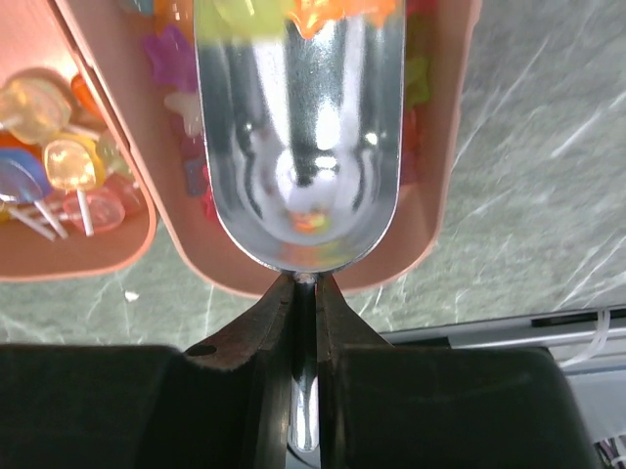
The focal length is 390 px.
camera range to the surface at <316, 199> (cm): 12.2
3D dist the surface at <96, 138> to the surface at <568, 69> (cm): 18.4
depth difference (the surface at <229, 264> farther than the surface at <240, 152>) (cm): 5.4
the surface at <420, 113> camera distance (cm): 14.0
camera depth of the surface at <184, 242> (cm): 14.7
